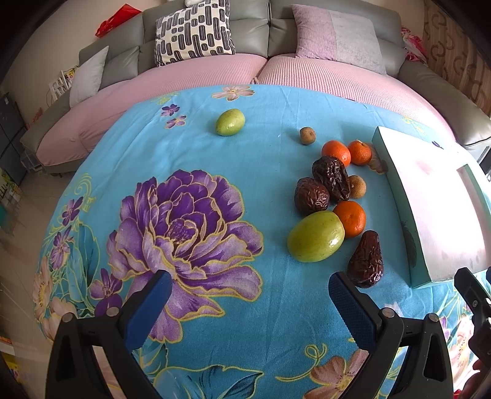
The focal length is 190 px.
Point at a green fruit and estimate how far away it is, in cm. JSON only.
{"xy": [318, 236], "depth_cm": 14.0}
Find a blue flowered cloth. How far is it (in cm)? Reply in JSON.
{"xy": [172, 195], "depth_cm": 20.4}
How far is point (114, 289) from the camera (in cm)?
15.3
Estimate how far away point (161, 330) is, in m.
0.131
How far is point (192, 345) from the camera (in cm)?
12.5
